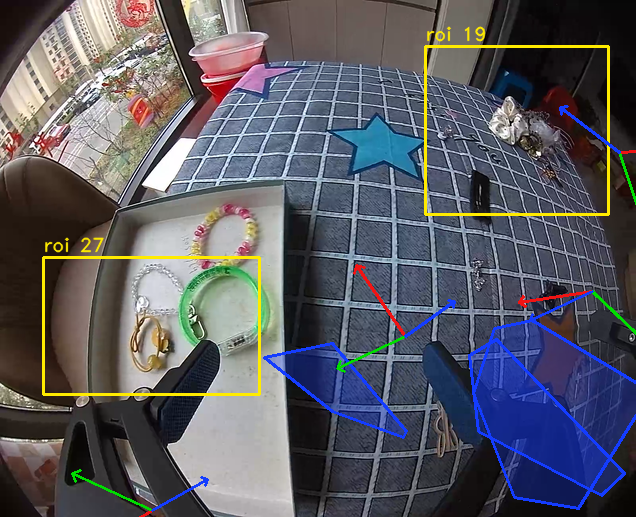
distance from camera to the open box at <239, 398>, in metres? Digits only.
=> 0.177
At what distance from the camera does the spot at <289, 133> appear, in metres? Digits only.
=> 0.285
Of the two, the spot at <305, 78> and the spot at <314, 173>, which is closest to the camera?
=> spot at <314, 173>
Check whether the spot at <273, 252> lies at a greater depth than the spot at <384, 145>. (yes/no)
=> No
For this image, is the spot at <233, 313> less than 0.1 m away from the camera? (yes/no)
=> No
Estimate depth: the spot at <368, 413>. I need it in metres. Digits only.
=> 0.174
